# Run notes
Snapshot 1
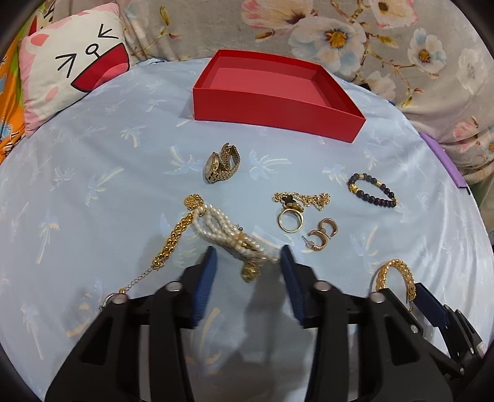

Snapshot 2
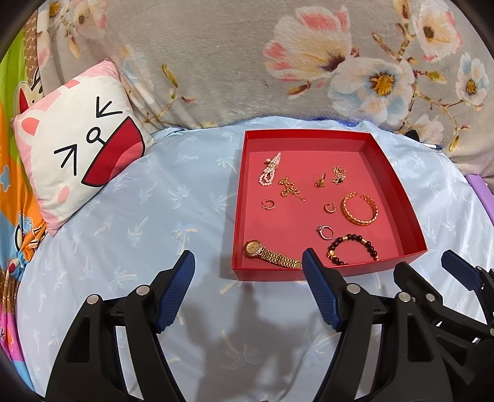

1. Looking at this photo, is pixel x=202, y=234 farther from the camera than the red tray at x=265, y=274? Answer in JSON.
{"estimate": true}
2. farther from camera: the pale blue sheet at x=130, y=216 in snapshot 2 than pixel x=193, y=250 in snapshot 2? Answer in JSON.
{"estimate": true}
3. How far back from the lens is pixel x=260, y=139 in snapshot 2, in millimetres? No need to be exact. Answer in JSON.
{"estimate_mm": 330}
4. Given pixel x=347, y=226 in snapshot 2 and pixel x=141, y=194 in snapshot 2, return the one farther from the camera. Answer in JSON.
{"estimate": "pixel x=141, y=194 in snapshot 2"}
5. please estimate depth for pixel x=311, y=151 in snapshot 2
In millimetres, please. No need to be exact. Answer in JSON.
{"estimate_mm": 336}
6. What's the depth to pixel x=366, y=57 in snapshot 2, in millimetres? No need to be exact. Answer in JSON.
{"estimate_mm": 241}
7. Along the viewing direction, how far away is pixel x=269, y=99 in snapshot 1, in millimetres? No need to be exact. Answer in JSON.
{"estimate_mm": 208}
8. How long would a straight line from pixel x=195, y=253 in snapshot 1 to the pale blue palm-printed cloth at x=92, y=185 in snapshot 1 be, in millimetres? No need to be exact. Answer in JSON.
{"estimate_mm": 133}
